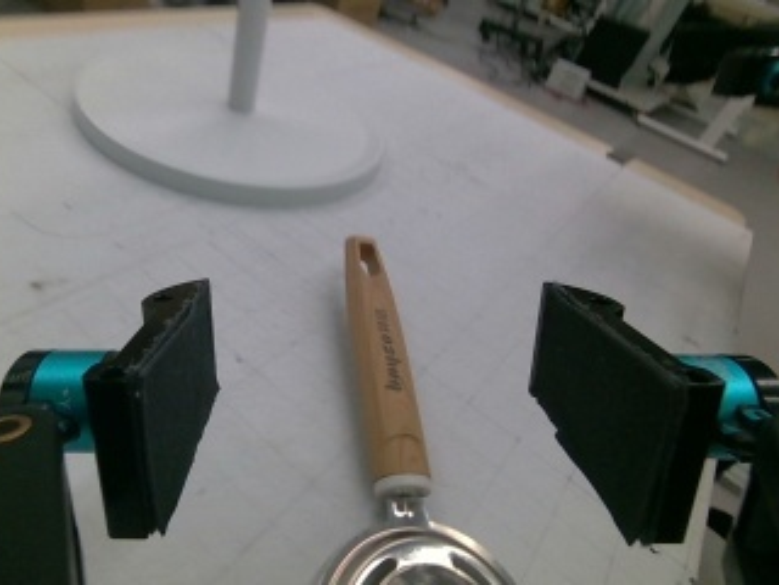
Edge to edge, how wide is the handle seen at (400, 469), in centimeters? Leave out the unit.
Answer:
2
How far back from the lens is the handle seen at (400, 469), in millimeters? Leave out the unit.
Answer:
176
